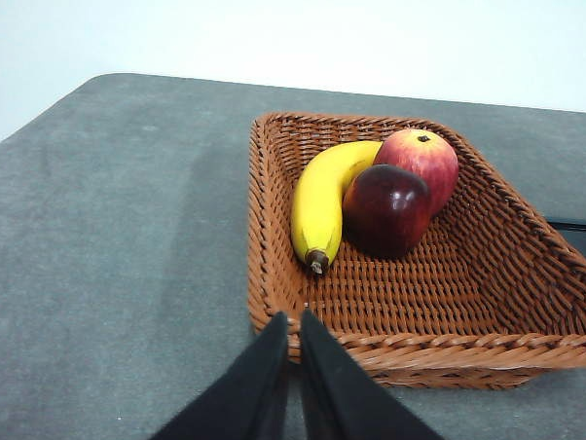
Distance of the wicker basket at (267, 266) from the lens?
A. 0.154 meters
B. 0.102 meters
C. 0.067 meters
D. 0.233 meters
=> D
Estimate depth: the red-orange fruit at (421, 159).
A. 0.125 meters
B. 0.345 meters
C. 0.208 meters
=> B
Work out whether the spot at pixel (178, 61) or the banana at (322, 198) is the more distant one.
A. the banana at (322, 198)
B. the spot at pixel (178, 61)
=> B
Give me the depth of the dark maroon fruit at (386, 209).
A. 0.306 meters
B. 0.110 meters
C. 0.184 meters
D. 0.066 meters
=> A
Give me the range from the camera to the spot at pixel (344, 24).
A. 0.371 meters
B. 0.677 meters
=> B
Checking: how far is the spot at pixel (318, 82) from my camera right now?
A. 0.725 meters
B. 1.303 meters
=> A
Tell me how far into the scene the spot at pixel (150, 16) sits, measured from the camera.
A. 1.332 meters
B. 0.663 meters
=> B
